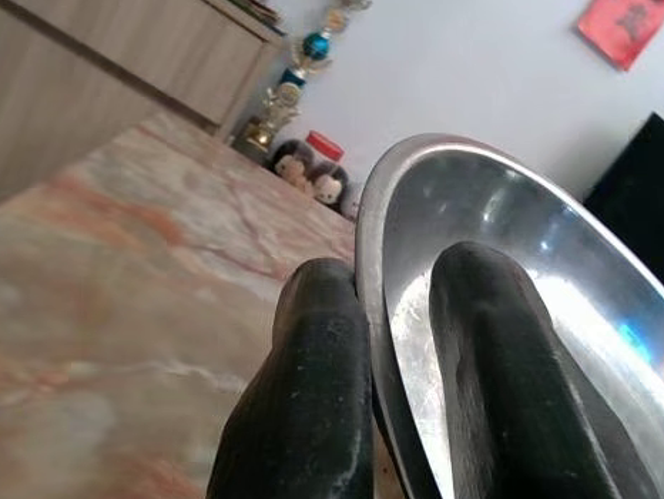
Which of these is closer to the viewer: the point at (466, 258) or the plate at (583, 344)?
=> point at (466, 258)
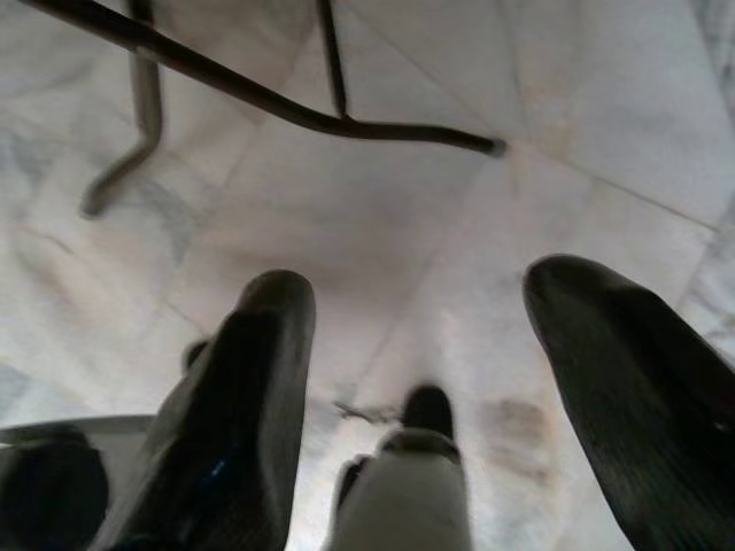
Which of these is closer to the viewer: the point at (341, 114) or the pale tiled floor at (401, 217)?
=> point at (341, 114)
